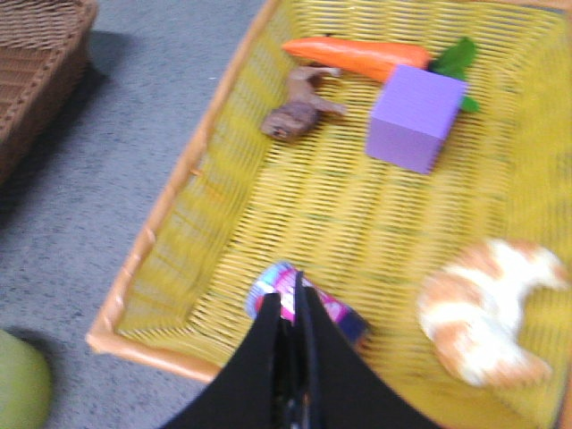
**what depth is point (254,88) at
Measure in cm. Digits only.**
41.2

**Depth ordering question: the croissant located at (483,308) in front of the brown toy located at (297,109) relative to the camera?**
Yes

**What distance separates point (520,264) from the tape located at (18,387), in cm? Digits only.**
33.6

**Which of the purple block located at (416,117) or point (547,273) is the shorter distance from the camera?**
point (547,273)

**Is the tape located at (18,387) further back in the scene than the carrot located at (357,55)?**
No

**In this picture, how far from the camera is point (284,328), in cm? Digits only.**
9.6

